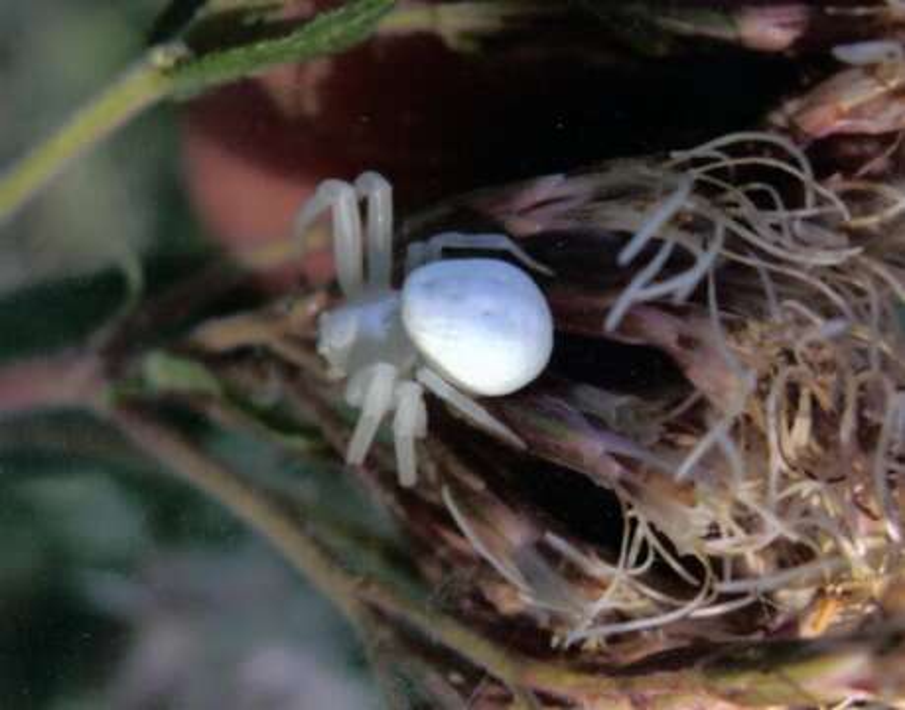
Query: Give me the longest visible dimension of the white crab spider at (x=424, y=322).
Result: 1.4 cm
Query: Kindly provide the distance between the plant stem at (x=357, y=584) and the white crab spider at (x=424, y=322).
Result: 1.3 cm
